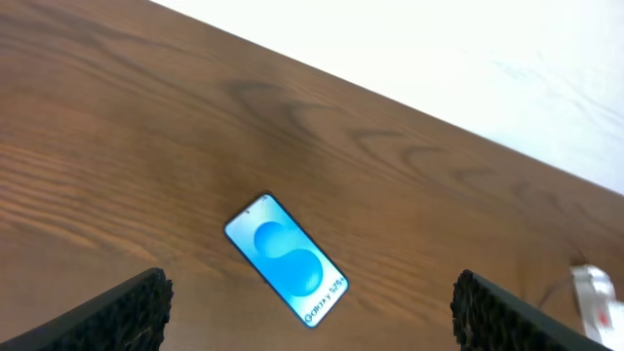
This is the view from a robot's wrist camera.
Edge to edge, how wide is the phone @ <265, 233>? Round it.
Answer:
7 centimetres
Quick one: depth of the phone @ <265, 233>? Round it.
Answer:
38 centimetres
How long is the phone @ <265, 233> from one end to the other? Round it.
Answer:
16 centimetres
